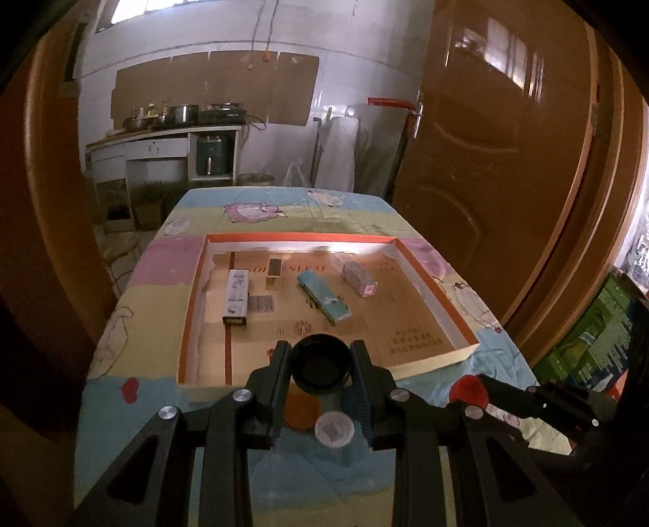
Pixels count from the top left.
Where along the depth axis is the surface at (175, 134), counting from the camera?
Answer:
117.9 centimeters
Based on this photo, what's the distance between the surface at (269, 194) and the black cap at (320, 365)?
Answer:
52.5 centimeters
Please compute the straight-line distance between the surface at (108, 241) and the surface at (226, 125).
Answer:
96.0 centimeters
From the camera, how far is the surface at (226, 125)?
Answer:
122.3 centimeters
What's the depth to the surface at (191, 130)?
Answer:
117.5 centimeters
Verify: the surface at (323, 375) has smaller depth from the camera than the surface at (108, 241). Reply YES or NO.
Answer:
YES
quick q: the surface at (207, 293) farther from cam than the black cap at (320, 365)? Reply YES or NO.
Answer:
YES
